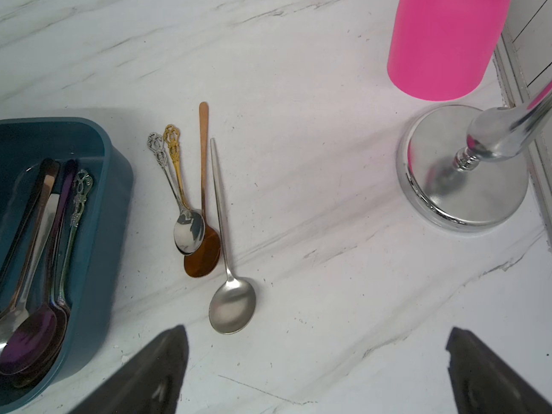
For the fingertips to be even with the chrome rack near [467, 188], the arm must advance 226 millimetres.
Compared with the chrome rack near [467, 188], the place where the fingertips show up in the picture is lower.
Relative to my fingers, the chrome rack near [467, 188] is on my right.
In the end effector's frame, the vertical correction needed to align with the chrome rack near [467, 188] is 63 millimetres down.
